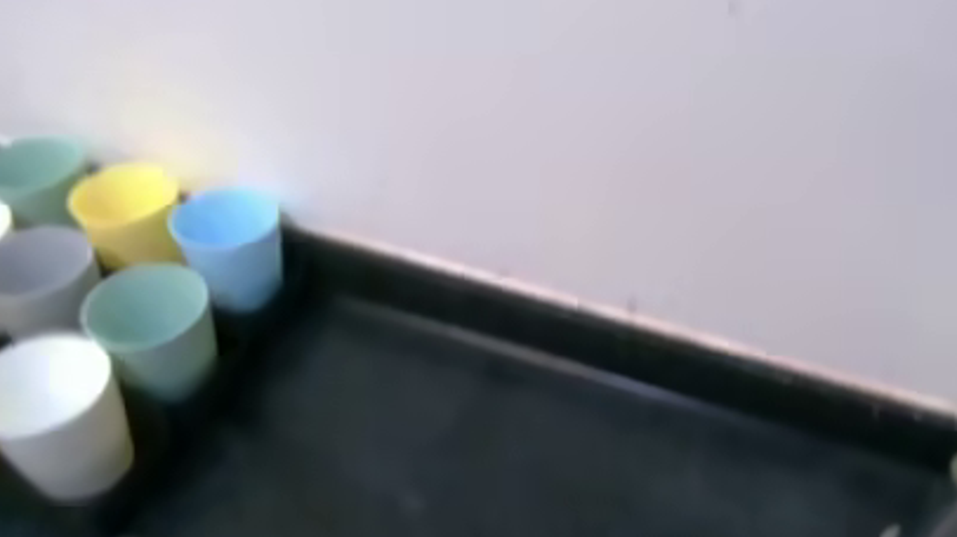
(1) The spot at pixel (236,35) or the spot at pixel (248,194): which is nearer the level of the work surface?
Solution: the spot at pixel (248,194)
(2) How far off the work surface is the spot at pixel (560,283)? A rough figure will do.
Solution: 0.07 metres
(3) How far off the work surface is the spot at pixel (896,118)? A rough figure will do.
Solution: 0.25 metres
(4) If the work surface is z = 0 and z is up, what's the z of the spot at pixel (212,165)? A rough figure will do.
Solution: 0.09 metres
